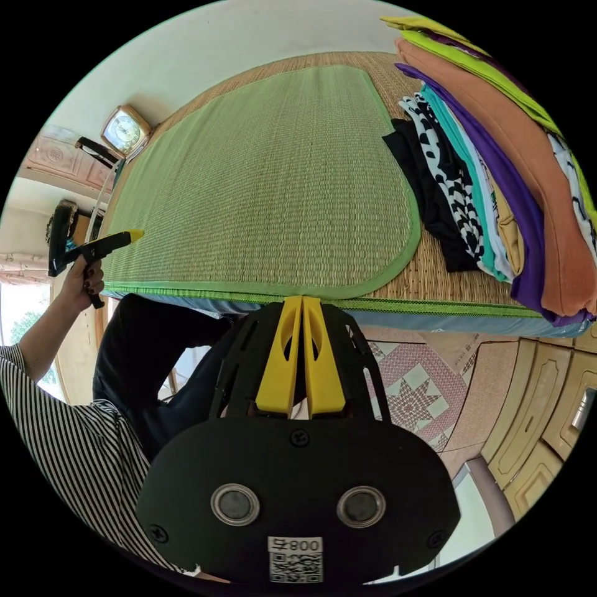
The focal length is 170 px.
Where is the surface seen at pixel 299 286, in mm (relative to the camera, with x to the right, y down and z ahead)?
(-2, -22, 223)

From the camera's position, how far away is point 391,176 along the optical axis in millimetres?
192

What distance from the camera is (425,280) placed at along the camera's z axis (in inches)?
7.09

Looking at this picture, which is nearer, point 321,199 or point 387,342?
point 321,199

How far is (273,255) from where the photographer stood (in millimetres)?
232

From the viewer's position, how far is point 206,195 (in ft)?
0.929

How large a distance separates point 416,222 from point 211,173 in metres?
0.402

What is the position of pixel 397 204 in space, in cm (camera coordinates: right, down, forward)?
(13.0, -13.4, 19.1)

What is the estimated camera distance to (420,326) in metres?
0.229

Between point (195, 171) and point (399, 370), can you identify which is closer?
point (195, 171)

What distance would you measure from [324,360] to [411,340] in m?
0.867

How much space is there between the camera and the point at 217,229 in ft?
0.869

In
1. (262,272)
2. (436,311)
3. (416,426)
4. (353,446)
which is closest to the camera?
(353,446)

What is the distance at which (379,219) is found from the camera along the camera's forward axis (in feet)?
0.647

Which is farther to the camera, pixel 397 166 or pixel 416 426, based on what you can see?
pixel 416 426

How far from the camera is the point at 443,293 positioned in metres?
0.173

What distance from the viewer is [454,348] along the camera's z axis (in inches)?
26.08

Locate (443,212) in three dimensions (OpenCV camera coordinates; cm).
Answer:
(16.8, -10.8, 14.6)

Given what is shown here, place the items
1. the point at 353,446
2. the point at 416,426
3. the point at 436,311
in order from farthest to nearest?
the point at 416,426
the point at 436,311
the point at 353,446

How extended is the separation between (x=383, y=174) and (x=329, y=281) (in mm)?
183

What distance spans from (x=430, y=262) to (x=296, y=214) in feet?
0.622

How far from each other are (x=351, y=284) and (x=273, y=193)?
18.7cm
